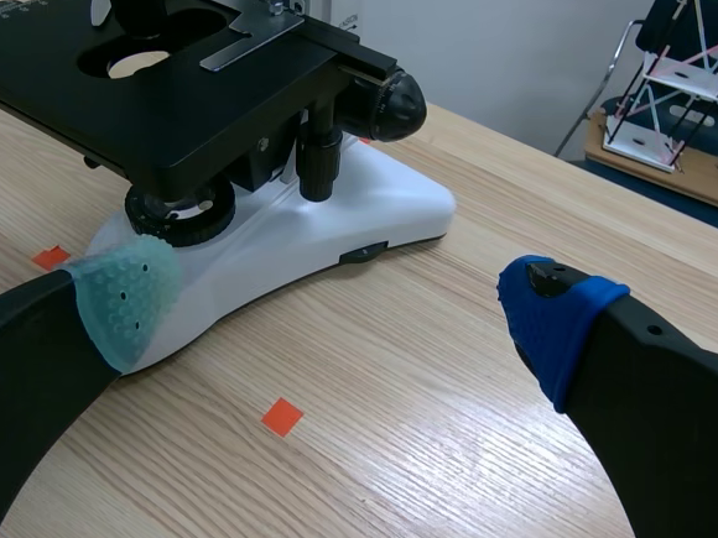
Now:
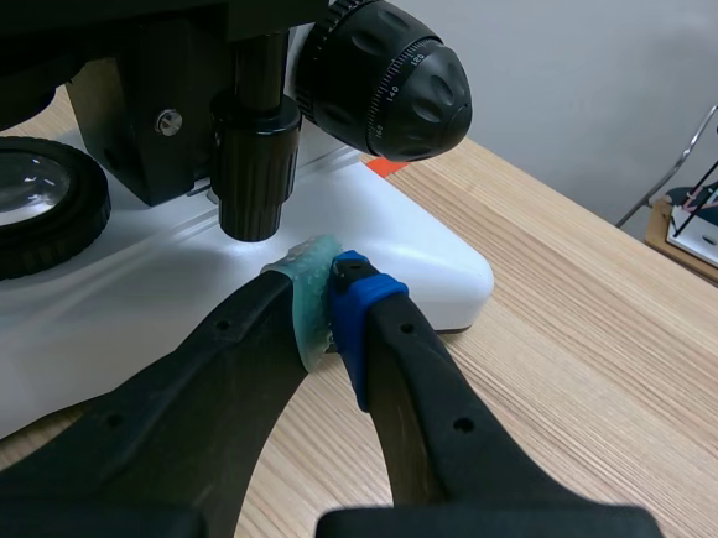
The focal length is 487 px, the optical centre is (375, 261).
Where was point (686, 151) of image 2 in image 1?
[611, 66]
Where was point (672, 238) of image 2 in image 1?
[607, 144]
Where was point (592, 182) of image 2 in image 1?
[538, 104]
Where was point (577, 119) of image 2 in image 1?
[516, 49]
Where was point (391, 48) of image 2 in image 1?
[378, 83]
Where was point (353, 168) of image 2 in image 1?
[356, 145]
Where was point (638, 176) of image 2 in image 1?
[576, 92]
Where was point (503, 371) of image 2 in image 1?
[470, 258]
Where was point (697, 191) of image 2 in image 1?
[625, 100]
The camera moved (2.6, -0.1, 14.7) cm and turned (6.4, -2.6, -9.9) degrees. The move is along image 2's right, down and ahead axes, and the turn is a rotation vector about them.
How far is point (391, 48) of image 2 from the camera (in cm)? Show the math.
Same point in image 1: (378, 83)
Lens distortion: small
With the camera's turn undone = (378, 83) rotated by (-6.4, 2.6, 9.9) degrees = (425, 147)
Parallax in y = 147 − 48 = 99 px
Pixels from centre = 147 − 261 = -114 px
Depth = (focal length × move down − pixels from centre × move ahead) / parallax = (487 × (-0.1) − (-114) × 14.7) / 99 = (-48.7 − (-1675.8)) / 99 = 1627.1 / 99 = 16.4 cm
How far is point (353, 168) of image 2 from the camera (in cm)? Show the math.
Same point in image 1: (356, 145)
Lens distortion: small
With the camera's turn undone = (356, 145) rotated by (-6.4, 2.6, 9.9) degrees = (393, 201)
Parallax in x = 393 − 353 = 40 px
Pixels from centre = 393 − 375 = 18 px
Depth = (focal length × move right − pixels from centre × move ahead) / parallax = (487 × 2.6 − 18 × 14.7) / 40 = (1266.2 − 264.6) / 40 = 1001.6 / 40 = 25.0 cm
